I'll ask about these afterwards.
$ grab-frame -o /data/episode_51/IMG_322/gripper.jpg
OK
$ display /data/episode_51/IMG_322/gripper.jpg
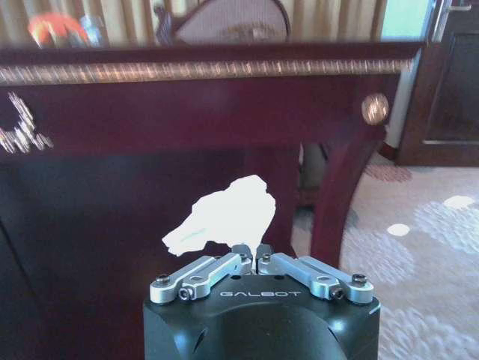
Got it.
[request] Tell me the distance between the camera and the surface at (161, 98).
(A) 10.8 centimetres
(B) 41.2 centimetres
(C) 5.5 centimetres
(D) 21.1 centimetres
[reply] B
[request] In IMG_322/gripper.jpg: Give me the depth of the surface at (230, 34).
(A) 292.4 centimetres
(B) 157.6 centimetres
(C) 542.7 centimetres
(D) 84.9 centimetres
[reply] B
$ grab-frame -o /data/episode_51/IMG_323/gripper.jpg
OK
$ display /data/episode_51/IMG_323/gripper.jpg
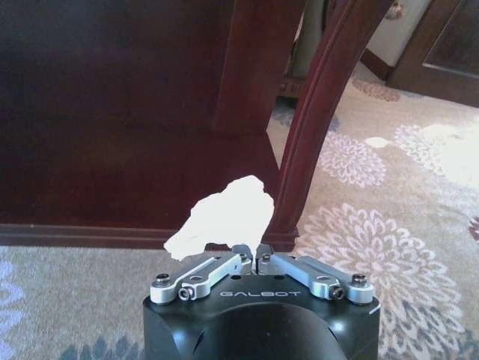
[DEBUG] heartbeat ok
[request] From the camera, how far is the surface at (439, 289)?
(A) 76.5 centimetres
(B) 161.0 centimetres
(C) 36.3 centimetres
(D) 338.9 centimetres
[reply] A
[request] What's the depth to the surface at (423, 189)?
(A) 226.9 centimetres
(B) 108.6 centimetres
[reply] B
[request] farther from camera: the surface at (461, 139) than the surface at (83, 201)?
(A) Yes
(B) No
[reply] A
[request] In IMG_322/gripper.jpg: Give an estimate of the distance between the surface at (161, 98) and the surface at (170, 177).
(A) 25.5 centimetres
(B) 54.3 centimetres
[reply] B
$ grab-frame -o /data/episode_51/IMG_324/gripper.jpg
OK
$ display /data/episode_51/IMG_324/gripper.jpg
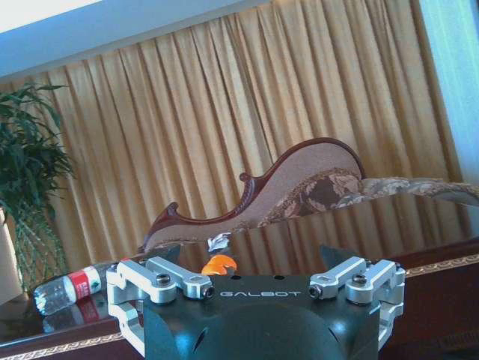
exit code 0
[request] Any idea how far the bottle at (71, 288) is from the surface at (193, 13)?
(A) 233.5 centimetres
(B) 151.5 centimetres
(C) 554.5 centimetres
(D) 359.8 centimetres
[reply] A
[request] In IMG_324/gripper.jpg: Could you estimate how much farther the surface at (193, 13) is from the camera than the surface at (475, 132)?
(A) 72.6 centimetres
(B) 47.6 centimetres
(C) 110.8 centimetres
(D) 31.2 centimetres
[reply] B
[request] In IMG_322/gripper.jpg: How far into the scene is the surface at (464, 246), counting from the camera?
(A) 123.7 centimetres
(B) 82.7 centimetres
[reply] A
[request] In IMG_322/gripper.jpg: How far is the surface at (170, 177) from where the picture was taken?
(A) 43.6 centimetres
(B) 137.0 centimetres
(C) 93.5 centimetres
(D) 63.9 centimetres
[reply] C
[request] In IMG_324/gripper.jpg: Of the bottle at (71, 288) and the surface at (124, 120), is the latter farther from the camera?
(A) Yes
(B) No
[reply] A
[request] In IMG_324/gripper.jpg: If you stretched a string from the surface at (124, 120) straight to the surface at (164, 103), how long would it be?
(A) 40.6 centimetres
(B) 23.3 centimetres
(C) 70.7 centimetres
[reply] A
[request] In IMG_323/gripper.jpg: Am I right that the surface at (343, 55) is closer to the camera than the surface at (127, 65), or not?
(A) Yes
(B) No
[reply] A
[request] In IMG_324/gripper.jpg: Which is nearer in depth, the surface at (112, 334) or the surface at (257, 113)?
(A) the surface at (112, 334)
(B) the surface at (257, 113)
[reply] A
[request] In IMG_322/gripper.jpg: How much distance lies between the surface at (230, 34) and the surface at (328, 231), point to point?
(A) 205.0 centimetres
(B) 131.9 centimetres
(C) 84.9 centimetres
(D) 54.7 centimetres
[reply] B
